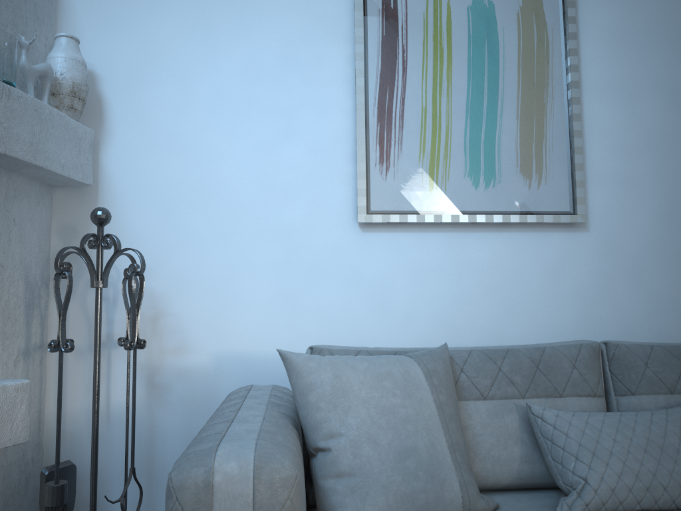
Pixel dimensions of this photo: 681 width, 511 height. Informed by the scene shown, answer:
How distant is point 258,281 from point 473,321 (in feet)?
2.95

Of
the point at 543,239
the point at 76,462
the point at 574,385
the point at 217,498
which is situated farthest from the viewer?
the point at 543,239

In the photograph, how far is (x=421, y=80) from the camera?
97.9 inches

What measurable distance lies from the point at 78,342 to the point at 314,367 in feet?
4.17

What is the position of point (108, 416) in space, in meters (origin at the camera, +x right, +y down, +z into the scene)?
(-0.90, 0.62, 2.29)

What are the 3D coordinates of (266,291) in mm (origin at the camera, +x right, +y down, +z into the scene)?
(-300, 147, 2385)

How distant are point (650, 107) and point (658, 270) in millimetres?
717

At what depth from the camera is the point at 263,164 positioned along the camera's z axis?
2.43 m

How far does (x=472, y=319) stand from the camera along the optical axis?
8.01 feet

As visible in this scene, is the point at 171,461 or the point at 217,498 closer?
the point at 217,498

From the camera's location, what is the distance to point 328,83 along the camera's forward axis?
8.16 ft

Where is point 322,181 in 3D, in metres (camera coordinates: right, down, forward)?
(-0.08, -0.31, 2.45)

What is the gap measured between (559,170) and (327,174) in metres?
0.98

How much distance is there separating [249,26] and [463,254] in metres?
1.32

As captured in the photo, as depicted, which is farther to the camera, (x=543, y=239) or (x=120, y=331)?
(x=543, y=239)

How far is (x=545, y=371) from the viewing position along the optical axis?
178 centimetres

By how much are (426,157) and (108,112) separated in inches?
51.9

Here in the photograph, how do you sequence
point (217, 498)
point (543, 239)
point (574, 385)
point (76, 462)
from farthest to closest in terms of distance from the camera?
point (543, 239) > point (76, 462) > point (574, 385) > point (217, 498)

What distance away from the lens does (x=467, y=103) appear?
2.49 metres

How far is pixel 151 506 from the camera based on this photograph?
89.5 inches

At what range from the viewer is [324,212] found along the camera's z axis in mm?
2434

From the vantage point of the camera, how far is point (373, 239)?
244 cm

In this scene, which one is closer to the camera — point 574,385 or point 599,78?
point 574,385
